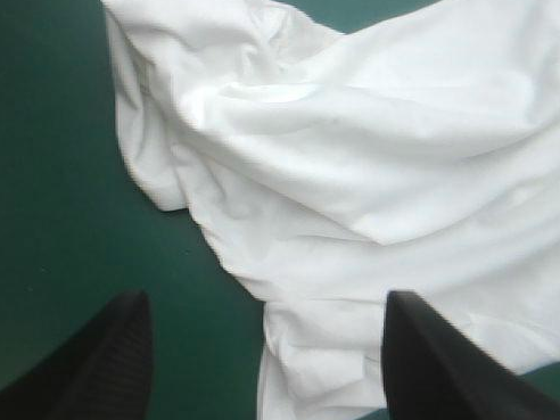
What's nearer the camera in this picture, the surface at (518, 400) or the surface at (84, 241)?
surface at (518, 400)
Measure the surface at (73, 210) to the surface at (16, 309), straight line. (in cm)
6.8
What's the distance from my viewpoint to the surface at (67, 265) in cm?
35.1
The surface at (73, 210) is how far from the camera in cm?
35.5
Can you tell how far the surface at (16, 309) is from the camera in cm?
34.6
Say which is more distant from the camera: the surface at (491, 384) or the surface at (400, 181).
surface at (400, 181)
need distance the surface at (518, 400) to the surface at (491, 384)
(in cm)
0.5
